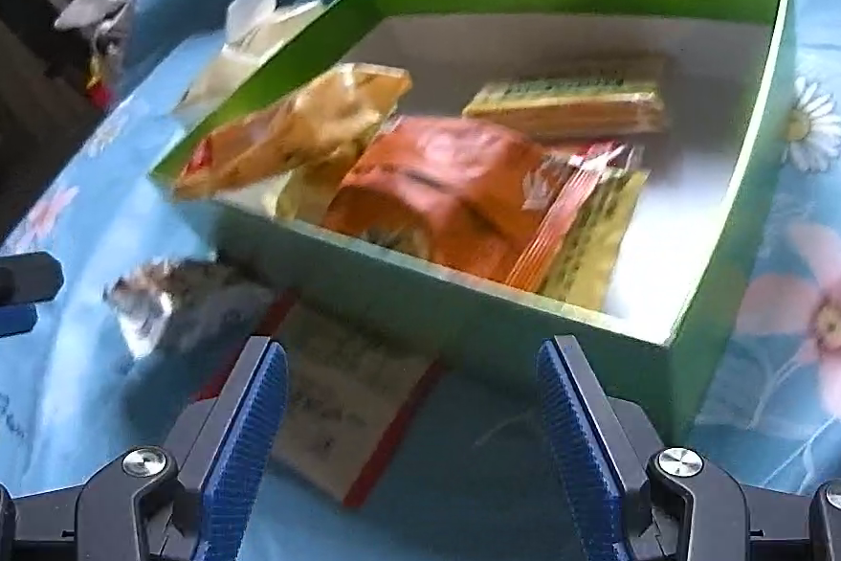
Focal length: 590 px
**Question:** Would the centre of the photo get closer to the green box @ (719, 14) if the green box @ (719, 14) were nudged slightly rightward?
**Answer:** No

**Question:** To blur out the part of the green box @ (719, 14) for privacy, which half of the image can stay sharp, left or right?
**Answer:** Left

